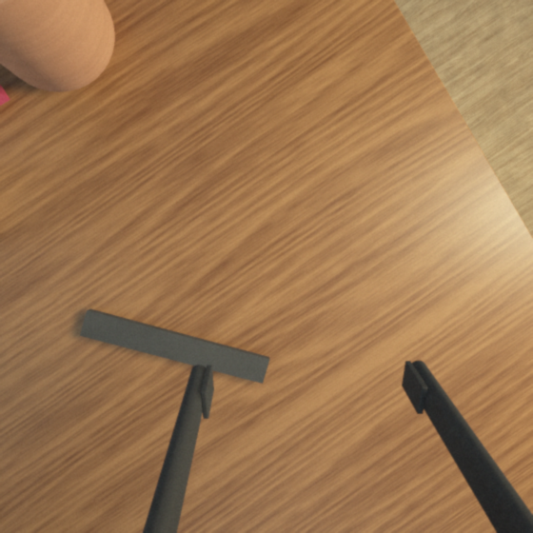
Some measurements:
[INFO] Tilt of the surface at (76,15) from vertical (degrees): 0
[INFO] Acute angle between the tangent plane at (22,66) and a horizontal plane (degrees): 90
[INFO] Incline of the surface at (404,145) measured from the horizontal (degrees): 0
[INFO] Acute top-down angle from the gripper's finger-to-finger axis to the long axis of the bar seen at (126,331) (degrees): 18
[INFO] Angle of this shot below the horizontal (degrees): 85
